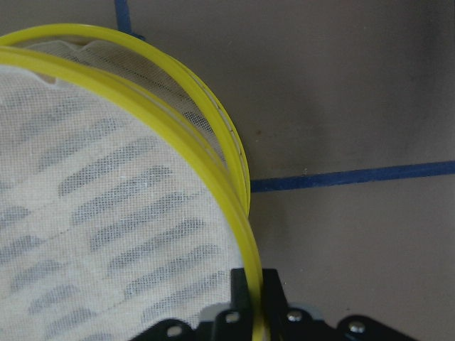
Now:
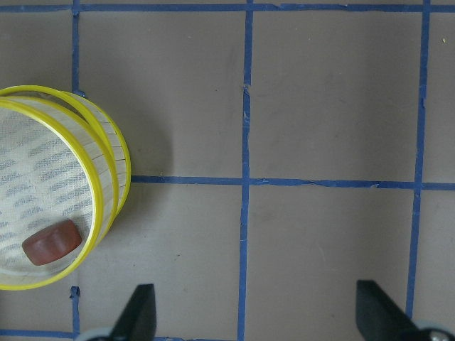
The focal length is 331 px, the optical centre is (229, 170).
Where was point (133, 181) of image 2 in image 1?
[253, 191]
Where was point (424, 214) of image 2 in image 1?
out of view
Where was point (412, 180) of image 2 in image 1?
out of view
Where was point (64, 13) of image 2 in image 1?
out of view
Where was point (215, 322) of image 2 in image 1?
out of view
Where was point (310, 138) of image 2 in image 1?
out of view
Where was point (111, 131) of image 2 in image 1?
[214, 102]
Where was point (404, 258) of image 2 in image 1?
out of view
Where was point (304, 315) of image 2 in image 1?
out of view
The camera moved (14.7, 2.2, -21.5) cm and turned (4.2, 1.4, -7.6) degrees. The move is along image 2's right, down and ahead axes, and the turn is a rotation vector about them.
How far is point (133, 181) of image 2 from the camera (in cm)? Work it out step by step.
In image 1: (253, 191)
Lens distortion: small
With the camera's turn undone = (253, 191) rotated by (-4.2, -1.4, 7.6) degrees = (240, 218)
Disparity in x = 240 - 133 = 107 px
Pixels from centre = 240 - 229 = 11 px
Depth = (focal length * move right - pixels from centre * move ahead) / disparity = (331 * 14.7 - 11 * (-21.5)) / 107 = (4865.7 - (-236.5)) / 107 = 5102.2 / 107 = 47.7 cm
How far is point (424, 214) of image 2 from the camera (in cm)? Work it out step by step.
In image 1: out of view, so can't triangulate
Estimated depth: about 45.8 cm
